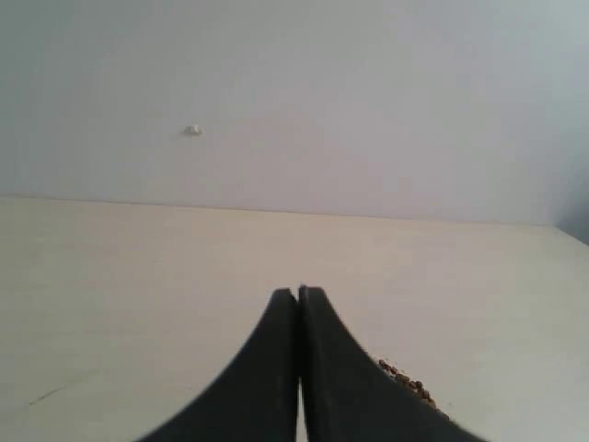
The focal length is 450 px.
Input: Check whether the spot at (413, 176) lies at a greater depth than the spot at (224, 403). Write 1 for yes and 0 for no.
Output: 1
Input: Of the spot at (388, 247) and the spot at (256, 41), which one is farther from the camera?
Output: The spot at (388, 247)
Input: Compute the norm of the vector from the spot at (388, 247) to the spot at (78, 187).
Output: 48.7 centimetres
